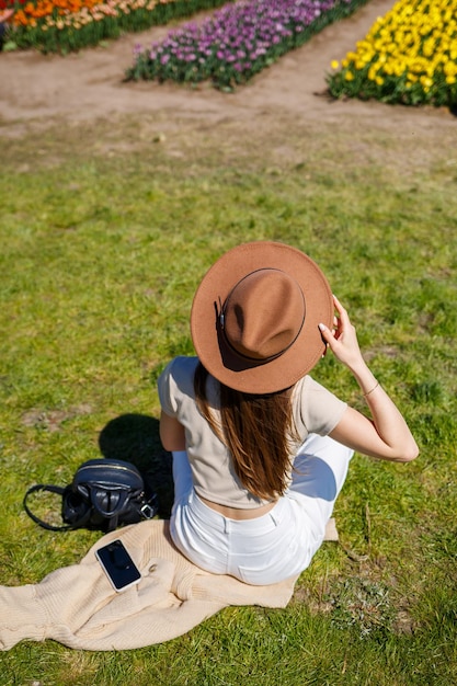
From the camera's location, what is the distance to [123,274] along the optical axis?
18.3 ft

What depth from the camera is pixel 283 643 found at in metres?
2.76

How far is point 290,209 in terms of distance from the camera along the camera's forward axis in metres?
6.54

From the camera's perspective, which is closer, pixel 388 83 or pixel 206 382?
pixel 206 382

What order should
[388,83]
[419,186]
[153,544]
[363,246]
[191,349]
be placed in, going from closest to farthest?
[153,544]
[191,349]
[363,246]
[419,186]
[388,83]

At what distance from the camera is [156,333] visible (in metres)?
4.86

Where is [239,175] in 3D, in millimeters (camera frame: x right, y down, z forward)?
(127, -1943, 7406)

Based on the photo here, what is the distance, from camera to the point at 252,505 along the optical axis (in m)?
2.56

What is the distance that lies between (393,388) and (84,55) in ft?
34.2

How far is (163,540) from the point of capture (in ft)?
9.91

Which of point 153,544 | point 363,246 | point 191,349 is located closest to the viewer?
point 153,544

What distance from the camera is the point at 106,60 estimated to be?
38.6 ft

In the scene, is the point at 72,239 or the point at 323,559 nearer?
the point at 323,559

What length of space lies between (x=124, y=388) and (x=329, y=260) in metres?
2.35

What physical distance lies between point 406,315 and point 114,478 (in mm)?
2732

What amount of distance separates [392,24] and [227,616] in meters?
9.33

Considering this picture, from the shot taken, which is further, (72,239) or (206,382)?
(72,239)

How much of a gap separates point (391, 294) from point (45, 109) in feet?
23.1

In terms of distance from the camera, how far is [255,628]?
282 centimetres

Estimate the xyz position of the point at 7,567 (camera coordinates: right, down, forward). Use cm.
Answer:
(-108, 110, 311)

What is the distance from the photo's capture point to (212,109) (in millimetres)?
9555

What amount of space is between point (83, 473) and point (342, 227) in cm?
394

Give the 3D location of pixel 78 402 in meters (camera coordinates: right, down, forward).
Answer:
(-1.00, 0.40, 4.22)
